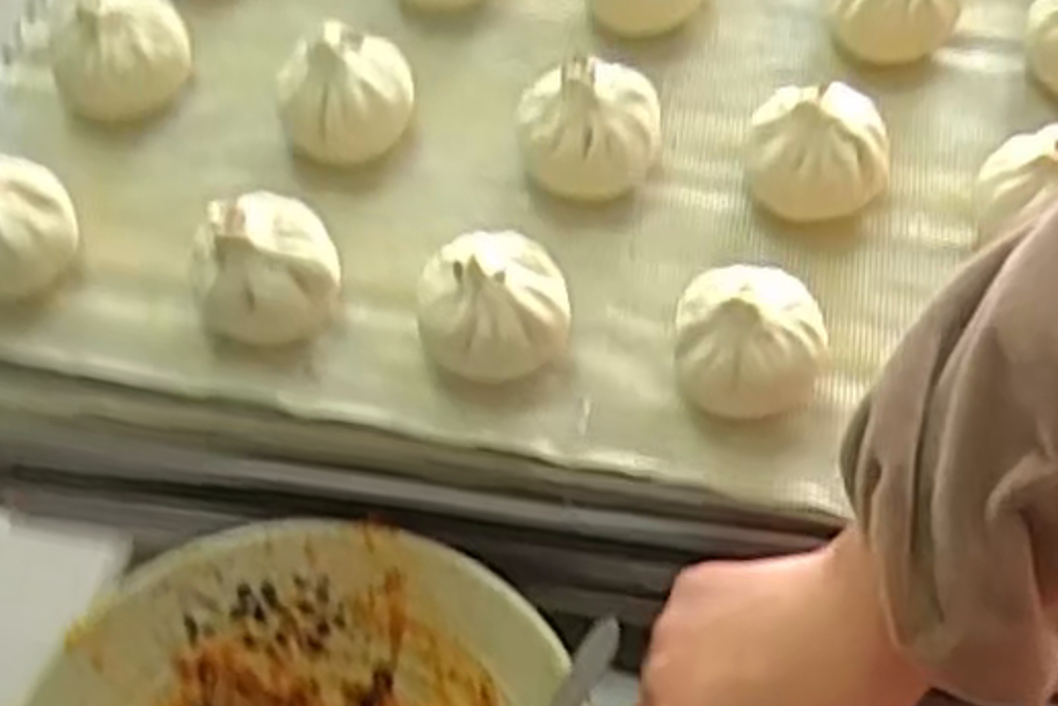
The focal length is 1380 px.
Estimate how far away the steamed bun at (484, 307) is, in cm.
51.2
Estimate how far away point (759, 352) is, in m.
0.477
